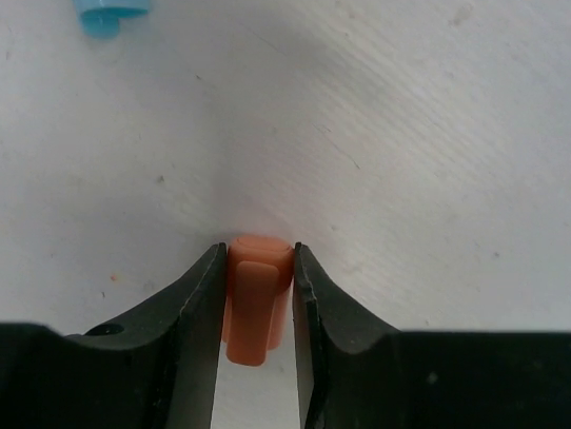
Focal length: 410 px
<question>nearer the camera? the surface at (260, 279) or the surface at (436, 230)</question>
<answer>The surface at (260, 279) is nearer the lens.</answer>
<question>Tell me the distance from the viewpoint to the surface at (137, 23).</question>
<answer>Its depth is about 13.5 cm.</answer>
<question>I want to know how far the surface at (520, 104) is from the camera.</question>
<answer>Roughly 14.5 cm.</answer>
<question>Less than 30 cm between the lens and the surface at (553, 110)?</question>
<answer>Yes.</answer>
